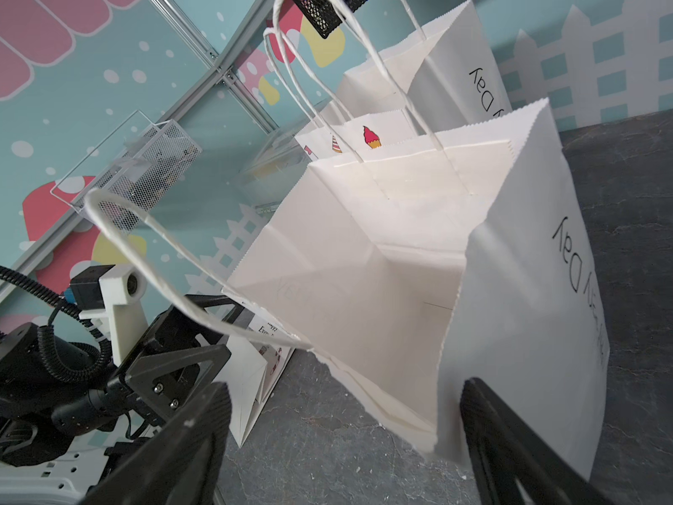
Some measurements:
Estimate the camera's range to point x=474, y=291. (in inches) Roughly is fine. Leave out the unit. 4
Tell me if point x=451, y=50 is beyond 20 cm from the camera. yep
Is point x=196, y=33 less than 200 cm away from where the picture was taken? yep
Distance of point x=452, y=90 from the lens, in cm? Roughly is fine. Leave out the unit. 26
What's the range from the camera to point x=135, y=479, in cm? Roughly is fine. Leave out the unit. 6
